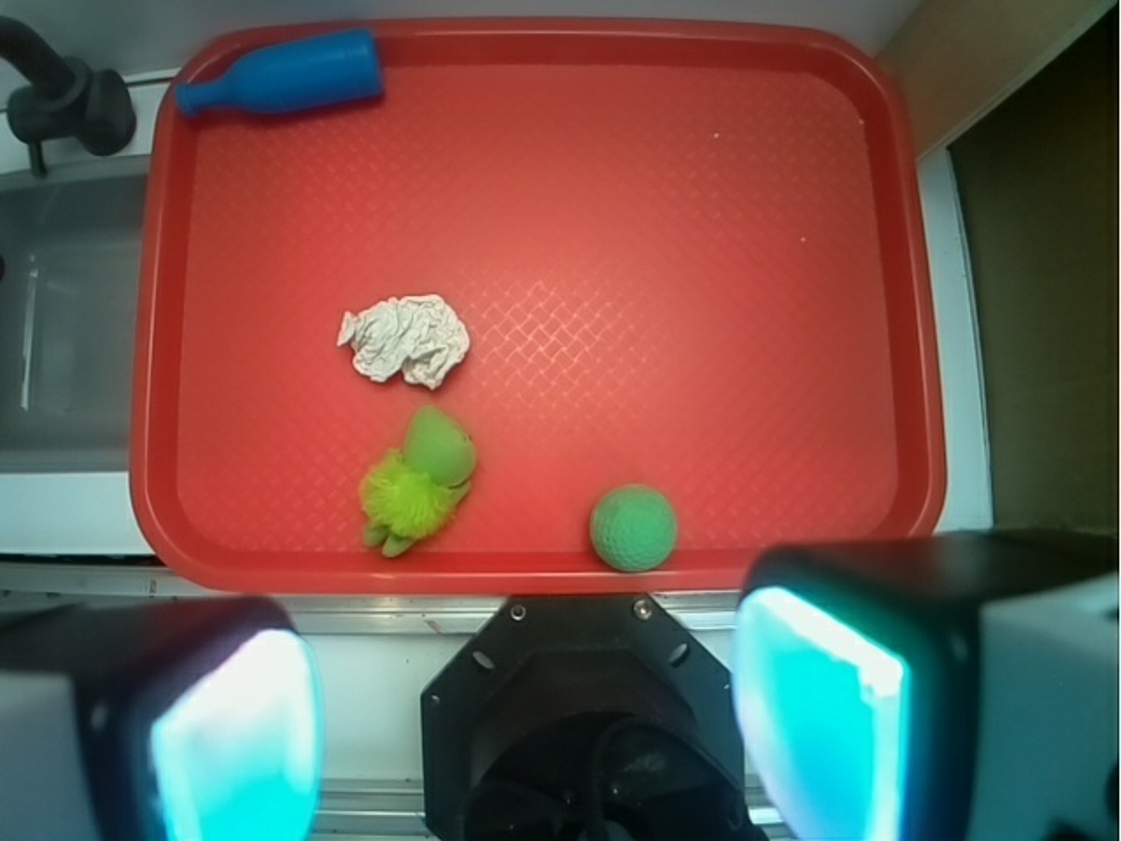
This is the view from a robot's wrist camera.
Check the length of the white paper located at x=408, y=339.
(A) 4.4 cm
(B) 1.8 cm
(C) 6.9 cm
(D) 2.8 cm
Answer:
(C)
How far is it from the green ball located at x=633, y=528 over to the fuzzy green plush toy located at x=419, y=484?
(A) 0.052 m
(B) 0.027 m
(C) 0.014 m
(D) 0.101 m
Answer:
(D)
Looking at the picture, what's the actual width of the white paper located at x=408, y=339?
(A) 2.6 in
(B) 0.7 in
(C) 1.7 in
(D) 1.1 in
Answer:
(C)
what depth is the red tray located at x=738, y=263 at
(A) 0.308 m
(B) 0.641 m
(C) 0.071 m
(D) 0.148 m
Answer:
(A)
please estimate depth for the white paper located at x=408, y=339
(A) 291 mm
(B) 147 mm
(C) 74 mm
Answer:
(A)
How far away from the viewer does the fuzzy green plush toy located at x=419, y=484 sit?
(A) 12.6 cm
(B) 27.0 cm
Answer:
(B)
